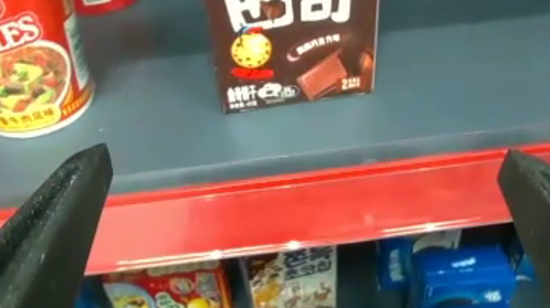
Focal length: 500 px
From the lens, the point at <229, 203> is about 25.9 cm away.
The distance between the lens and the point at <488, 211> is 27.0 cm.
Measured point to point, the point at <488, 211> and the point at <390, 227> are 5.3 cm apart.
